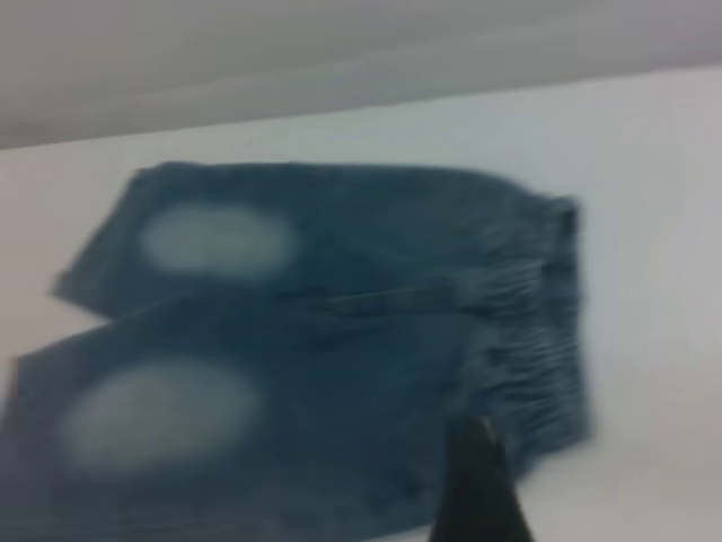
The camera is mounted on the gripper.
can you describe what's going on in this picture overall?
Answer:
a pair of dark blue shorts with pale faded patches on the legs is lying on a plain white surface. there's a greyish strip behind it at the top, and a dark gripper tip pokes in from the bottom edge. the whole image is pretty blurry.
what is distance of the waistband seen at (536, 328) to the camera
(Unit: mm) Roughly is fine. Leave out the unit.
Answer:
503
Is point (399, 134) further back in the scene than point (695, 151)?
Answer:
Yep.
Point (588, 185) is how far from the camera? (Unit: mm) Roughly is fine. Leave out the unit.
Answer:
553
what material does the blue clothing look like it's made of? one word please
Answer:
denim
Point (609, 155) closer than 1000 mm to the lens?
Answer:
Yep.
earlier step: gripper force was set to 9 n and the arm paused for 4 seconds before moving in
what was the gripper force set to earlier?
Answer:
9 n
